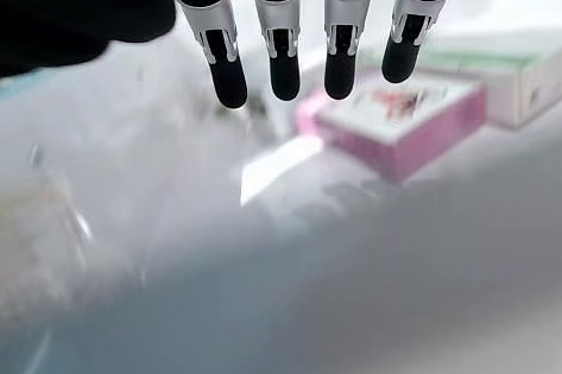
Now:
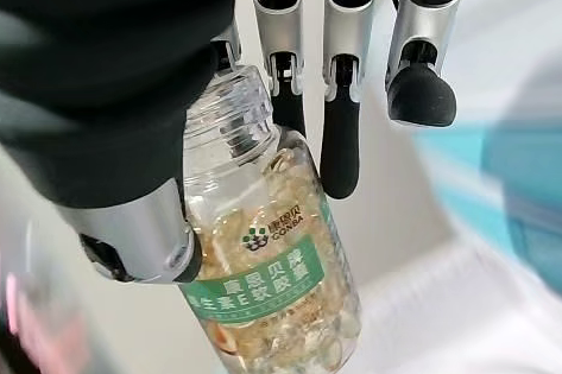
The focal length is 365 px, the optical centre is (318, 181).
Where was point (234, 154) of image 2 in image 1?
out of view
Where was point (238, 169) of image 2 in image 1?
out of view
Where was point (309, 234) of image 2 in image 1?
moved
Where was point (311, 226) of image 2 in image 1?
moved
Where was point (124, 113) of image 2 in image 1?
on the gripper
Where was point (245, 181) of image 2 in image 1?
out of view
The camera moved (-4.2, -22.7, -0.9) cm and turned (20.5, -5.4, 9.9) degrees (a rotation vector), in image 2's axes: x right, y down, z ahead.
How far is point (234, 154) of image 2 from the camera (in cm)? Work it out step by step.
Same point in image 1: out of view, so can't triangulate
Depth by eye ≈ 9.9 cm
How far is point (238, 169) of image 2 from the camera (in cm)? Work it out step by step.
Same point in image 1: out of view, so can't triangulate
Depth by eye ≈ 9.9 cm
